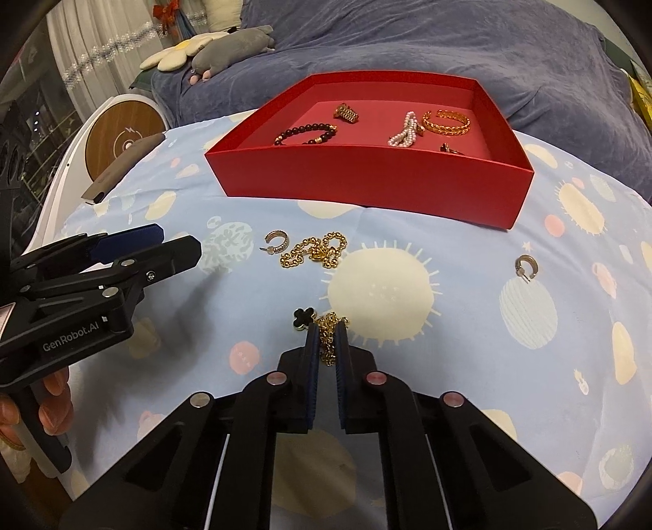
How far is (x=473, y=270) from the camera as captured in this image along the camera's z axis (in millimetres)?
135

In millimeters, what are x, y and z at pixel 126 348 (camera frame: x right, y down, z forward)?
(-153, 64, 139)

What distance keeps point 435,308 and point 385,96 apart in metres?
0.309

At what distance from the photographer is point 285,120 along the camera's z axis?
0.271 m

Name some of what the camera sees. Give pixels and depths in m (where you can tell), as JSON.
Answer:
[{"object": "red tray", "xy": [367, 179], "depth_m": 0.153}, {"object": "black clover pendant", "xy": [305, 317], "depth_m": 0.137}, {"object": "gold chain", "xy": [316, 251]}, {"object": "hoop earring", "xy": [277, 241]}]

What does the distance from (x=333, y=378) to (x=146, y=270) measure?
10.4cm

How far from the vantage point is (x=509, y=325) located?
0.111 meters

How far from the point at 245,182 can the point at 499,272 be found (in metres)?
0.200

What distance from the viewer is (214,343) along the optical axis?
13.5 cm

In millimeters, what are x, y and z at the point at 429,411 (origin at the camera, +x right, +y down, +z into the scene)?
(34, 48, 67)

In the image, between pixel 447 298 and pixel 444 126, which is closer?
pixel 447 298

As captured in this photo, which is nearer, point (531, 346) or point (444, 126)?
point (531, 346)

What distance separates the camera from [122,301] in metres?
0.067

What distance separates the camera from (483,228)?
0.147 meters

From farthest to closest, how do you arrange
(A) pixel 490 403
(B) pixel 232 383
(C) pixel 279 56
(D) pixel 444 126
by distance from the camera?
(C) pixel 279 56, (D) pixel 444 126, (B) pixel 232 383, (A) pixel 490 403

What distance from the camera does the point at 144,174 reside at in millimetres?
312

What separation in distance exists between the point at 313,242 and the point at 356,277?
40mm

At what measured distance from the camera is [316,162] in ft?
0.506
